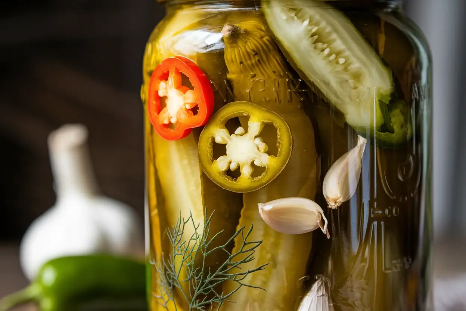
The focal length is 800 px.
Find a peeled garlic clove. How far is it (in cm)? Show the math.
Pixel: (344, 176)
Endpoints: (329, 207), (363, 137)
Size in the image = √((363 - 329)² + (207 - 137)²) = 78 px
Physical size ≈ 2.2 cm
Depth = focal length · physical size / size in the image = 800 · 2.2 / 78 = 22.6 cm
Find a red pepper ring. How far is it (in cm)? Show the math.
Pixel: (179, 98)
Endpoints: (176, 139), (182, 56)
Size in the image = √((182 - 176)² + (139 - 56)²) = 83 px
Physical size ≈ 2.5 cm
Depth = focal length · physical size / size in the image = 800 · 2.5 / 83 = 24.1 cm
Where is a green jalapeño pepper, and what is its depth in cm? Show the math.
Pixel: (244, 148)
Endpoints: (202, 168), (287, 124)
Size in the image = √((287 - 202)² + (168 - 124)²) = 96 px
Physical size ≈ 2.7 cm
Depth = focal length · physical size / size in the image = 800 · 2.7 / 96 = 22.5 cm
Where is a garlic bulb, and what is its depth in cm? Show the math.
Pixel: (78, 211)
Endpoints: (70, 124), (81, 253)
Size in the image = √((81 - 70)² + (253 - 124)²) = 129 px
Physical size ≈ 6.3 cm
Depth = focal length · physical size / size in the image = 800 · 6.3 / 129 = 39.1 cm
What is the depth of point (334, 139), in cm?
22.9
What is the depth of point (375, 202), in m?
0.237
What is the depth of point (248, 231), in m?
0.231
